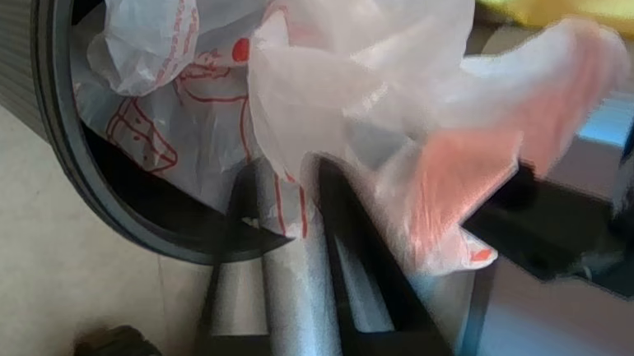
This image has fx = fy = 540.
* **farther from viewpoint the spot at pixel (x=112, y=203) vs the spot at pixel (x=100, y=327):** the spot at pixel (x=100, y=327)
* **closer to viewer the spot at pixel (x=141, y=284) vs the spot at pixel (x=556, y=312):** the spot at pixel (x=141, y=284)
* **distance from the spot at pixel (x=112, y=203) to the spot at pixel (x=141, y=284):** 40.2 centimeters
* **the spot at pixel (x=549, y=307) distance to camera:** 128.3 centimeters
* **direct distance the spot at pixel (x=77, y=169)–the spot at pixel (x=100, y=327):** 42.1 centimeters
* **depth at the spot at pixel (x=96, y=341):** 54.1 centimeters
